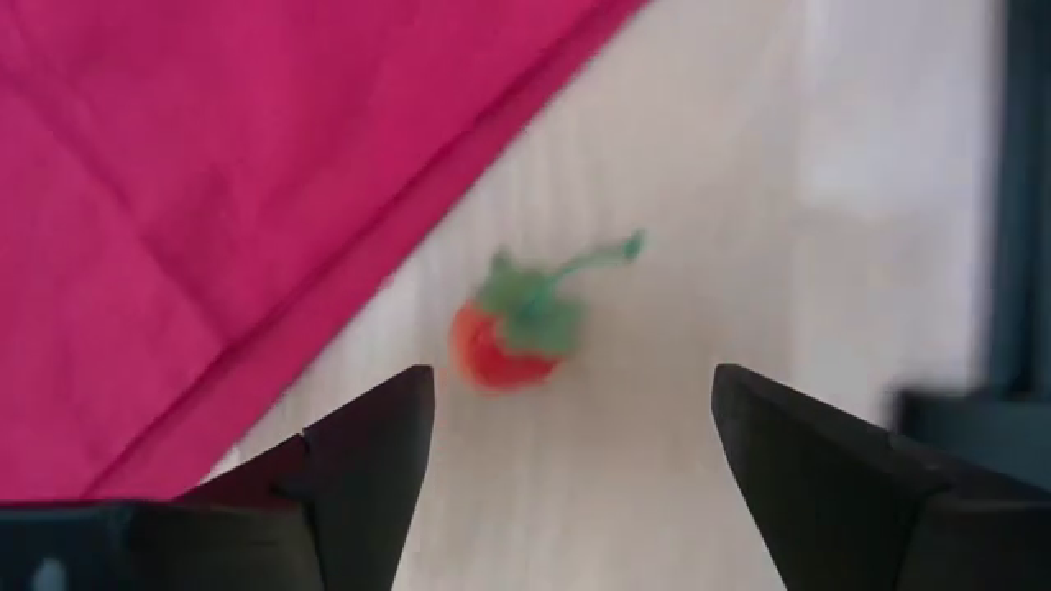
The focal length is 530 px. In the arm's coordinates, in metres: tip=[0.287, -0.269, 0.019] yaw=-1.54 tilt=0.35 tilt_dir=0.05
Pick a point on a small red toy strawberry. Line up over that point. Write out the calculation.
Small red toy strawberry: at (516, 325)
Where the gripper would land: (570, 377)
Error right in the picture ≈ -0.014 m
Error up in the picture ≈ 0.013 m
Picture right, in the arm's axes = (cos(yaw), sin(yaw)) = (cos(-1.54), sin(-1.54)) = (0.031, -1.000)
Picture up, in the arm's axes = (-sin(yaw), cos(yaw)) = (1.000, 0.031)
Move = error right × picture right + error up × picture up = -0.014 × (0.031, -1.000) + 0.013 × (1.000, 0.031) = (0.013, 0.014) m
Target = tip + move = (0.287, -0.269) + (0.013, 0.014) = (0.300, -0.255) m
Distance to move = √(0.013² + 0.014²) = 0.019 m
Lined up already (within 0.02 m)? 0.019 < 0.02, so yes
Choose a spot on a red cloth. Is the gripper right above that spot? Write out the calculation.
Red cloth: at (247, 140)
Where the gripper would land: (570, 377)
Error right in the picture ≈ -0.081 m
Error up in the picture ≈ 0.060 m
Picture right, in the arm's axes = (cos(yaw), sin(yaw)) = (cos(-1.54), sin(-1.54)) = (0.031, -1.000)
Picture up, in the arm's axes = (-sin(yaw), cos(yaw)) = (1.000, 0.031)
Move = error right × picture right + error up × picture up = -0.081 × (0.031, -1.000) + 0.060 × (1.000, 0.031) = (0.057, 0.083) m
Target = tip + move = (0.287, -0.269) + (0.057, 0.083) = (0.344, -0.186) m
Distance to move = √(0.057² + 0.083²) = 0.101 m
Lined up (within 0.02 m)? 0.101 ≥ 0.02, so no
